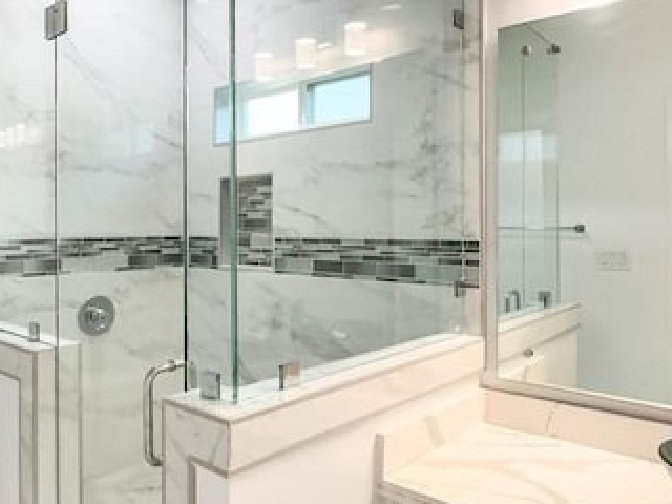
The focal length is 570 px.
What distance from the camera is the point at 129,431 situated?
2350 millimetres

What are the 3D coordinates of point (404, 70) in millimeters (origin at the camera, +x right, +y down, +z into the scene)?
(233, -647, 2018)

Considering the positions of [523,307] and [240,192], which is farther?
[523,307]

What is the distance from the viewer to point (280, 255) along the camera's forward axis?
202cm

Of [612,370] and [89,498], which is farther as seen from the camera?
[89,498]

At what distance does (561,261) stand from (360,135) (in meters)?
0.83

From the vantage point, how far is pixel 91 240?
2.34 meters

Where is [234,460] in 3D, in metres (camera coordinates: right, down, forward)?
(-0.20, 0.39, 1.09)

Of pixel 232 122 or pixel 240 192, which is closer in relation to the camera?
pixel 232 122

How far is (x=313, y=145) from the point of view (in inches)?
85.7

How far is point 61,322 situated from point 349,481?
3.76 ft

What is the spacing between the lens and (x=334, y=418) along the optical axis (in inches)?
51.5

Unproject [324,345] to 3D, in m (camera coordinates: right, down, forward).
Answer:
(-0.04, 0.27, 1.71)

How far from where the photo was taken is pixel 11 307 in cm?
199

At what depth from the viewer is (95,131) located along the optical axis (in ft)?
7.51

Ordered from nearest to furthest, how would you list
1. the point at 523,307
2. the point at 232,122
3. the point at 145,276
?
the point at 232,122, the point at 523,307, the point at 145,276

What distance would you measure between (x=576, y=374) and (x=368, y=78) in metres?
1.20

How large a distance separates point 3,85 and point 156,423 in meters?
1.36

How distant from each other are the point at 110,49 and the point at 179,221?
0.79 meters

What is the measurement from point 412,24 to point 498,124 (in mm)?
500

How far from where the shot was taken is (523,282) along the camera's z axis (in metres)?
1.82

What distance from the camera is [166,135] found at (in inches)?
97.0

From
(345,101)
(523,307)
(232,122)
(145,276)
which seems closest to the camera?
(232,122)
